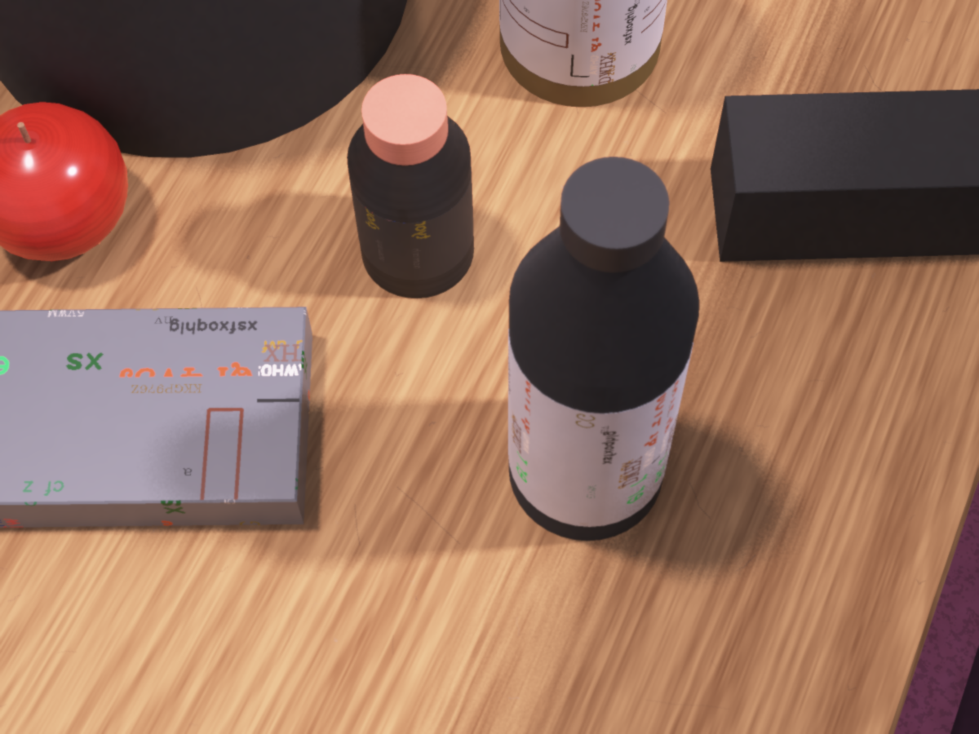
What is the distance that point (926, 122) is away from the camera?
62.5cm

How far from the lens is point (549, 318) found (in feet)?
1.578

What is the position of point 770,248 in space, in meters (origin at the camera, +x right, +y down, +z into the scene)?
(0.112, -0.047, 0.649)

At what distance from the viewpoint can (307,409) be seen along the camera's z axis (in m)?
0.625

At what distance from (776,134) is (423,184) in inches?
5.53

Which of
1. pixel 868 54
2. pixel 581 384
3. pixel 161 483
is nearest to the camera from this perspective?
pixel 581 384

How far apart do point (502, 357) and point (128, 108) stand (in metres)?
0.180

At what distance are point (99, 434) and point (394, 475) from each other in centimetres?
11.0

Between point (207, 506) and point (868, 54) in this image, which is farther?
point (868, 54)

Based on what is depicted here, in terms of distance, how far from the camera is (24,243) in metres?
0.626

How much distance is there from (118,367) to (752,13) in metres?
0.315

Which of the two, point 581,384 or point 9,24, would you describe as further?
point 9,24

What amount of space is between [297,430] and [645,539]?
13.5 cm

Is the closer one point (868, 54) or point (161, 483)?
point (161, 483)

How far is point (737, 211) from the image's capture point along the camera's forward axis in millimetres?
624

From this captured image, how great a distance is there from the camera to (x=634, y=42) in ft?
2.176

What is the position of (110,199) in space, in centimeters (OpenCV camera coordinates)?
(-14.7, -6.5, 63.3)

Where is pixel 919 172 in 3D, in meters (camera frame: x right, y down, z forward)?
(0.162, -0.073, 0.615)

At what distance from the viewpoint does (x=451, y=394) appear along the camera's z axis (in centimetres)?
63.2

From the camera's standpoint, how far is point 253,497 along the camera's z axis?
58.8 cm

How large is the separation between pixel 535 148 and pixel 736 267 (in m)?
0.099

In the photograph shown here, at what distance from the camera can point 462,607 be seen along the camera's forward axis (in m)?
0.594

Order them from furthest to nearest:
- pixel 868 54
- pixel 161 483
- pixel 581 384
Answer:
pixel 868 54
pixel 161 483
pixel 581 384
